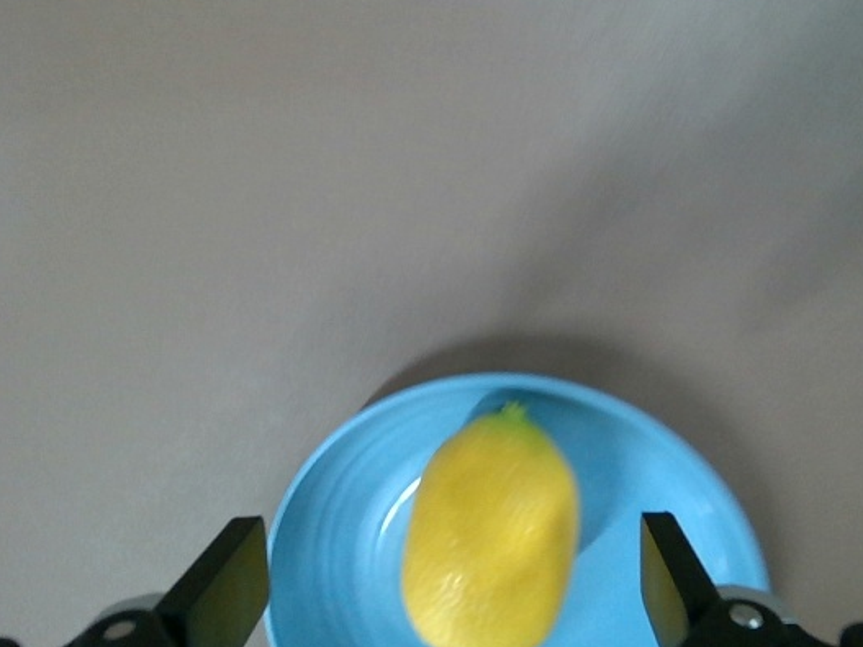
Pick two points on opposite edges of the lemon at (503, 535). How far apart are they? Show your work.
Real span ≈ 5.9 cm
Opposite edges: (412, 516), (576, 551)
Span in the image = √((576 - 412)² + (551 - 516)²) = 168 px
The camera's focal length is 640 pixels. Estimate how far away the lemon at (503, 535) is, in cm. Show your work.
Distance from the camera = focal length · real span / span in the image = 640 · 5.9 / 168 = 22.5 cm
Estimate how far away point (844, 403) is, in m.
0.241
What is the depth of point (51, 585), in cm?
29.6
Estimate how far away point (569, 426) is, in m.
0.242
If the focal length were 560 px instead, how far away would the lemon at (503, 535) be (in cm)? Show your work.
Distance from the camera = focal length · real span / span in the image = 560 · 5.9 / 168 = 19.7 cm
